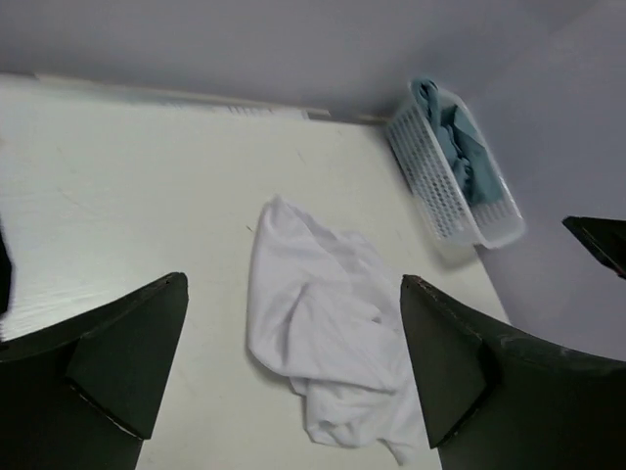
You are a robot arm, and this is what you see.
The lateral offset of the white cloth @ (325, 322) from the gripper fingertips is 2.7 centimetres to the right.
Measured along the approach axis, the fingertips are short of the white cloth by 12.9 centimetres.
